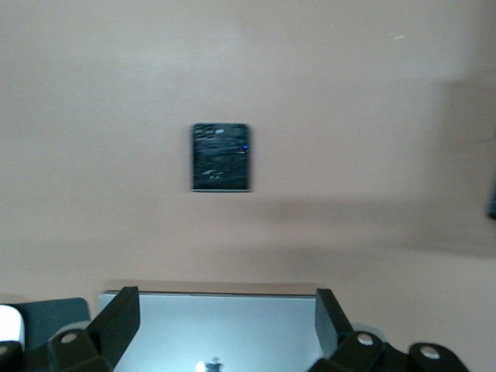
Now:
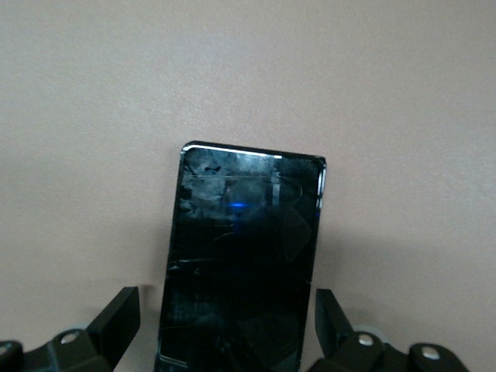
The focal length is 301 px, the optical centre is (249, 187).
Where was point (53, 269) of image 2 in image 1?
[113, 182]
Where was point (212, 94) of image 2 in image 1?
[159, 95]
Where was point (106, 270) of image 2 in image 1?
[134, 178]
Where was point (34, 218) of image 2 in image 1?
[100, 163]
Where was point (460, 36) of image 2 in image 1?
[260, 45]
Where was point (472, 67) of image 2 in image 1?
[268, 58]
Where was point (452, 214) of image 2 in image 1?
[272, 125]
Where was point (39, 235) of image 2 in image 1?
[104, 169]
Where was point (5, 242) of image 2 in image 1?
[91, 175]
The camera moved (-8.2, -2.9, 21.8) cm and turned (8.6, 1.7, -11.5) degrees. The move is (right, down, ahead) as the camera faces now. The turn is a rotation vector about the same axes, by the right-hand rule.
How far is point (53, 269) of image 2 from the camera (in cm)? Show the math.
Match in image 1: (113, 182)
Lens distortion: small
Without the rotation = (113, 182) rotated by (-8.6, -1.7, 11.5) degrees = (101, 199)
Parallax in y = 199 − 269 = -70 px
Pixels from centre = 199 − 187 = 12 px
Depth = (focal length × move down − pixels from centre × move ahead) / parallax = (301 × (-2.9) − 12 × 21.8) / (-70) = (-872.9 − 261.6) / (-70) = -1134.5 / (-70) = 16.2 cm
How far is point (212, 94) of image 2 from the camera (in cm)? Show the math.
Match in image 1: (159, 95)
Lens distortion: small
Without the rotation = (159, 95) rotated by (-8.6, -1.7, 11.5) degrees = (168, 125)
Parallax in x = 168 − 212 = -44 px
Pixels from centre = 168 − 249 = -81 px
Depth = (focal length × move right − pixels from centre × move ahead) / parallax = (301 × (-8.2) − (-81) × 21.8) / (-44) = (-2468.2 − (-1765.8)) / (-44) = -702.4 / (-44) = 16.0 cm
